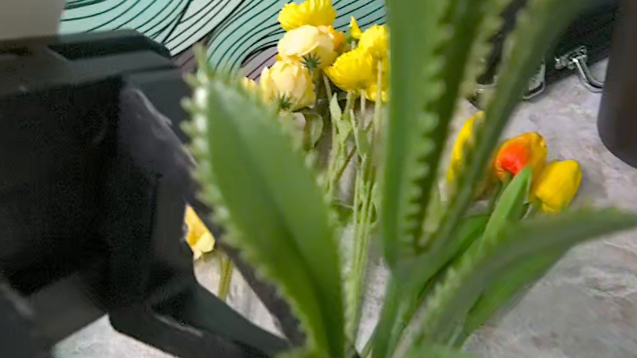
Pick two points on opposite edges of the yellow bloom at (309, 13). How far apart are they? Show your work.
Real span ~ 5.9 cm
Edge pixels: (278, 17), (335, 10)
Apparent span = sqrt((335 - 278)**2 + (17 - 10)**2) = 57 px
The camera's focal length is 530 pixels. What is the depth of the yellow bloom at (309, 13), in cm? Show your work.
Distance from the camera = focal length * real span / apparent span = 530 * 5.9 / 57 = 54.9 cm
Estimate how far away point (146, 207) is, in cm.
12.3
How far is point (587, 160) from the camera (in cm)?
46.0
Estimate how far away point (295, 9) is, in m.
0.546
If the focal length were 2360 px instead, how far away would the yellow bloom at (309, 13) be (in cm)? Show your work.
Distance from the camera = focal length * real span / apparent span = 2360 * 5.9 / 57 = 244.3 cm
